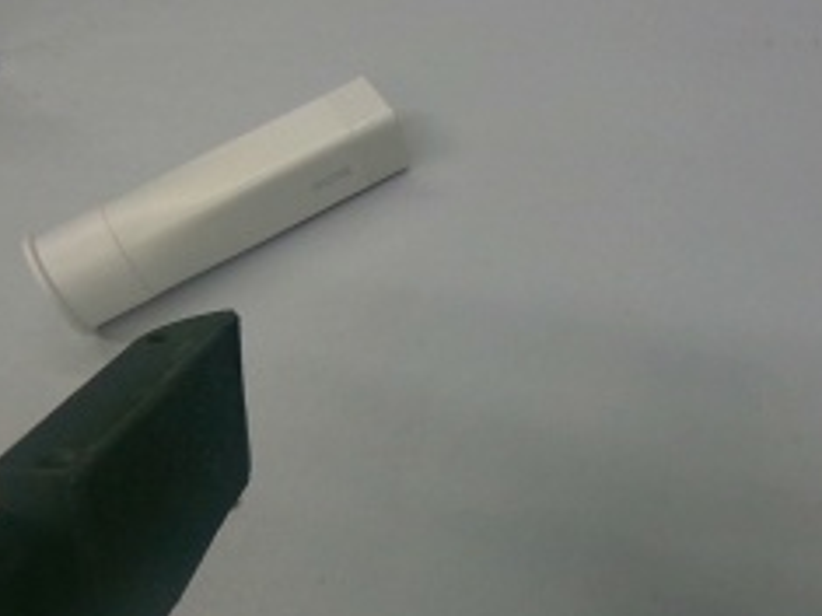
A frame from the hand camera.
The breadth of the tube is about 2.3 centimetres.
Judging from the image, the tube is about 8.5 centimetres long.
